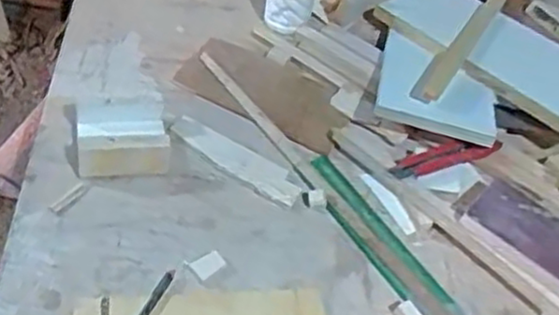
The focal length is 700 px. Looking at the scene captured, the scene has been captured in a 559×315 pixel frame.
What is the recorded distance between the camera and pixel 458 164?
868 millimetres

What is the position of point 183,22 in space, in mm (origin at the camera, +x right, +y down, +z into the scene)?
(-138, -194, 998)

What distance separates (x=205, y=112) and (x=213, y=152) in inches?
2.65

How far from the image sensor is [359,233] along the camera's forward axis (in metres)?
0.800

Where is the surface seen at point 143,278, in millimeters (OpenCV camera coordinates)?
(-141, 126, 724)

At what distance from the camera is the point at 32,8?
80.87 inches

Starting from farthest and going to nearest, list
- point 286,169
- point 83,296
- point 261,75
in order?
point 261,75 > point 286,169 > point 83,296

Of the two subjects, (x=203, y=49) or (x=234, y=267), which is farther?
(x=203, y=49)

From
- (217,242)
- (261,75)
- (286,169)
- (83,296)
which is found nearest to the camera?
(83,296)

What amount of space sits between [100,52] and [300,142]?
296 millimetres

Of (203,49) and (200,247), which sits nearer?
(200,247)

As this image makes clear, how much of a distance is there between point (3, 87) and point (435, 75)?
139.5 centimetres

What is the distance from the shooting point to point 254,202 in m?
0.805

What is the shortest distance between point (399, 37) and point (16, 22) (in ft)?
4.823

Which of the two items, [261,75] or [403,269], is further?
[261,75]

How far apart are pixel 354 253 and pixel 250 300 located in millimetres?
134

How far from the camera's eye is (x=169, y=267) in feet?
2.408

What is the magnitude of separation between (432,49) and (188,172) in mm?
371

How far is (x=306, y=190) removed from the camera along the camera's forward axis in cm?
82.6

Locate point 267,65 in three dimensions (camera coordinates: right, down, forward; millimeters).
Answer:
(-17, -125, 959)

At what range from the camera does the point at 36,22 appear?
6.659 feet

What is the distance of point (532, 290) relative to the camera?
2.524 feet

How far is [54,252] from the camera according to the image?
72.4cm
